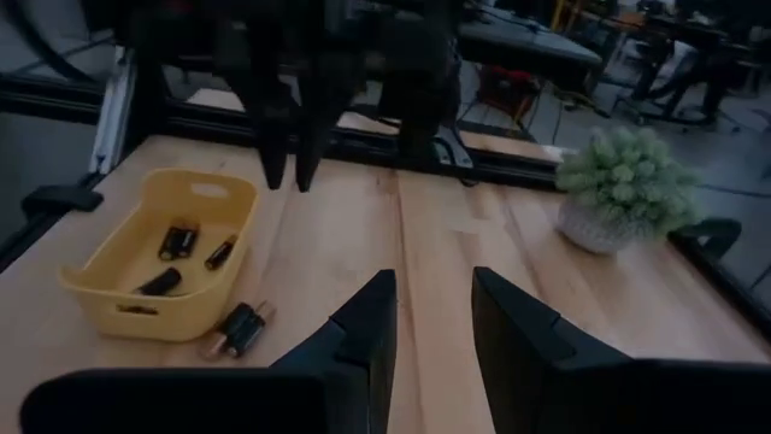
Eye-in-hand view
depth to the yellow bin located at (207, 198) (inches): 14.9
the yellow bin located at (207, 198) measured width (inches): 6.4
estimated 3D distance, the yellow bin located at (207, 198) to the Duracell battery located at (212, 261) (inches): 2.6
